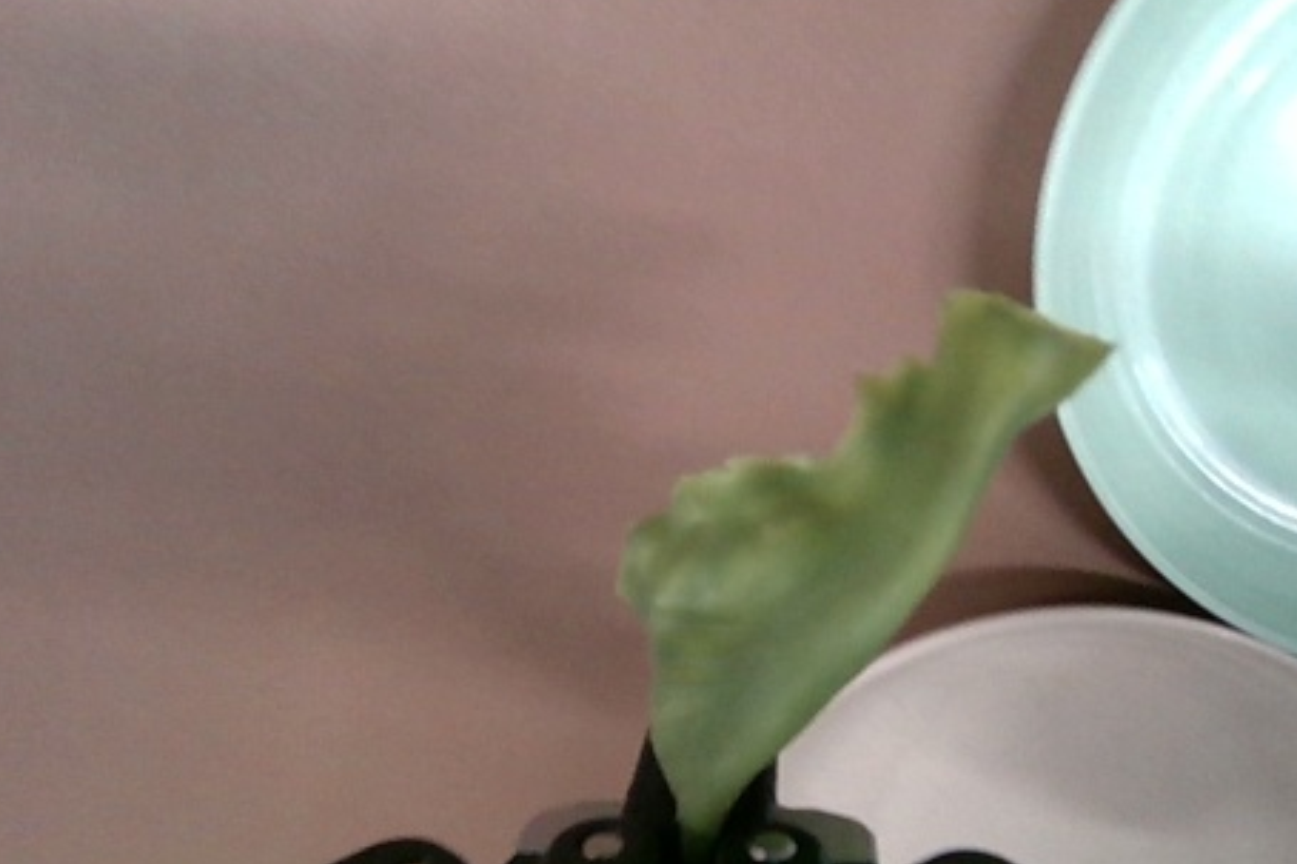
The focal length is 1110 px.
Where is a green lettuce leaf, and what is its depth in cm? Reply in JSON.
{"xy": [779, 568], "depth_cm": 13.5}
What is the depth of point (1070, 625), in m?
0.269
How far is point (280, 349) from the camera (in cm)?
28.1
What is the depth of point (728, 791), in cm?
13.1
